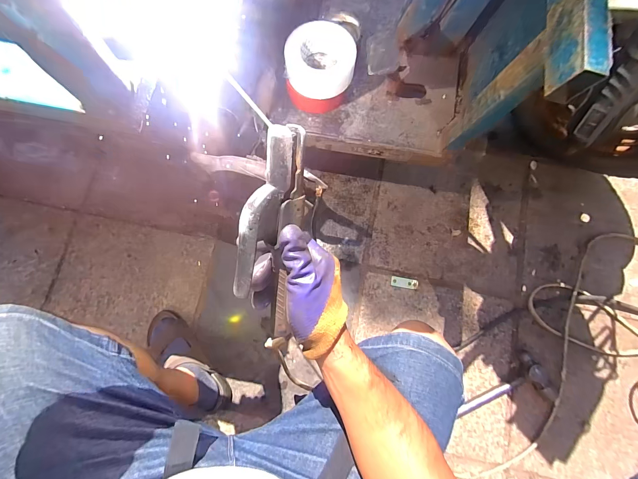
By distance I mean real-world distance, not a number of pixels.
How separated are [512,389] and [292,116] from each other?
0.831m

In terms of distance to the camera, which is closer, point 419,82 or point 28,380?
point 28,380

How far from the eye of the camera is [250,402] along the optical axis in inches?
30.22

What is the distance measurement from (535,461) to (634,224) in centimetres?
69.8

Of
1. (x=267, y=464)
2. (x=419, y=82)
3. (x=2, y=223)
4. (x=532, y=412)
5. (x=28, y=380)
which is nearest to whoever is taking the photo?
(x=28, y=380)

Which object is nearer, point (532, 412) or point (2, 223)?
point (532, 412)

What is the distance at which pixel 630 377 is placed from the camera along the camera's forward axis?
0.760 metres

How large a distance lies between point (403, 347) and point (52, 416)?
44.0 centimetres

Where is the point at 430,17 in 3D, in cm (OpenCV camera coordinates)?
(20.8, -41.4, 57.3)

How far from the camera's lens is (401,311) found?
2.643 ft

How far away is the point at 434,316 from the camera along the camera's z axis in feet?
2.630

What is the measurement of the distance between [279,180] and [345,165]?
67.7 cm

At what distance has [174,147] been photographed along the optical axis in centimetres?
84.7

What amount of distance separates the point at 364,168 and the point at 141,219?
0.653m

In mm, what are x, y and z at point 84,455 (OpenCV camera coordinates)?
(-279, 257, 366)

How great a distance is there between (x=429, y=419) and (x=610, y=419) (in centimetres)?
70.0

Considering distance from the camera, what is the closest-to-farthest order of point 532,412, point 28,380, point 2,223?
point 28,380 → point 532,412 → point 2,223

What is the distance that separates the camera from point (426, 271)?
83.3 centimetres

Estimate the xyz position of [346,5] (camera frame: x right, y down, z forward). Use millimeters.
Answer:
(61, -523, 688)

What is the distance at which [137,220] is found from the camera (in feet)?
2.822

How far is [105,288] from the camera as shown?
0.828 m

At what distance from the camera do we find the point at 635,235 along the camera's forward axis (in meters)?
0.869
